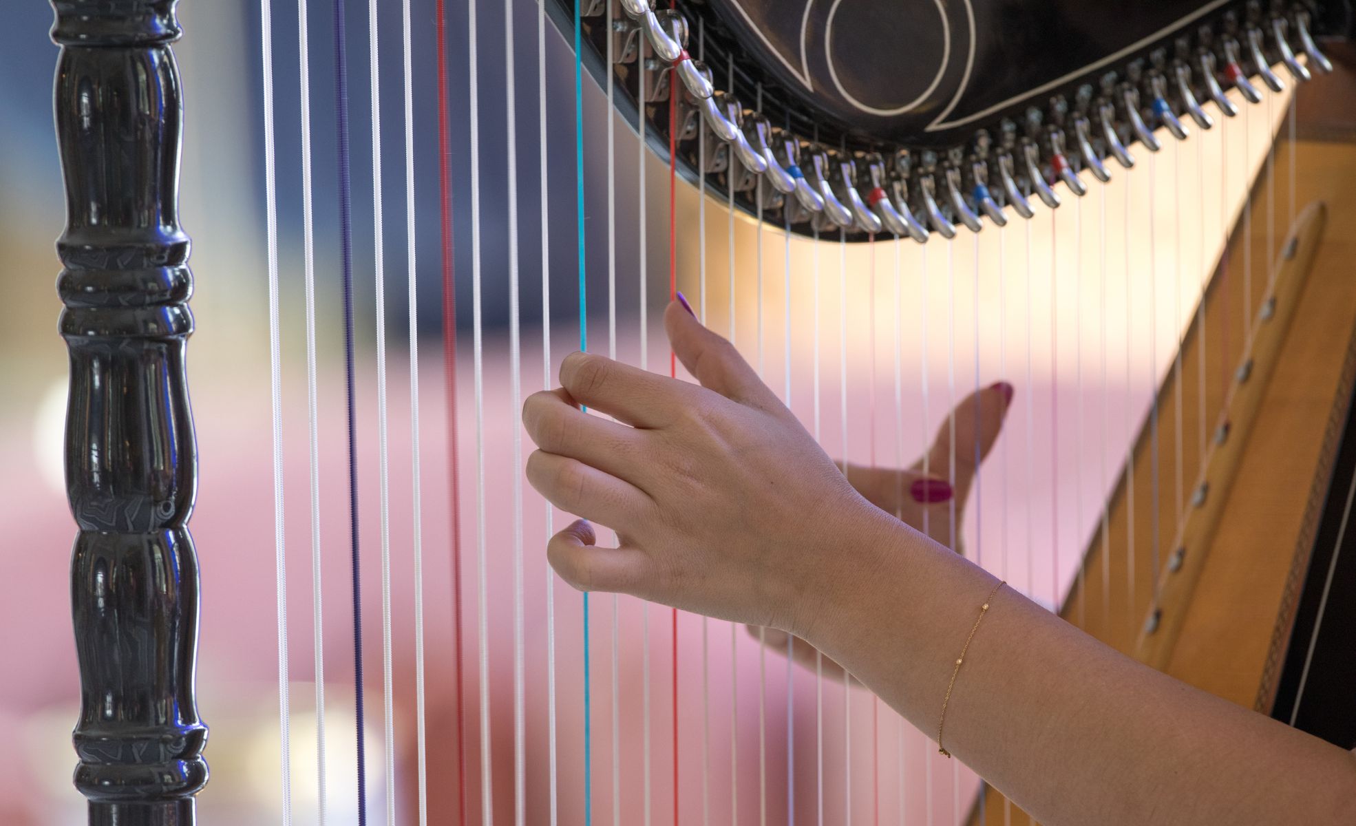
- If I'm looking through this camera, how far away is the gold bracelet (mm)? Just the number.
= 724
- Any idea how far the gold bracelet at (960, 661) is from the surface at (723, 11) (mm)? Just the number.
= 289
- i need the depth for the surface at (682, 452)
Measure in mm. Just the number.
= 714
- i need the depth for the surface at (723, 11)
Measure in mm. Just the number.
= 840
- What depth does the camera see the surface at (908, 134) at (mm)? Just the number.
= 956
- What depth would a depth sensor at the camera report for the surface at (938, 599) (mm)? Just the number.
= 725
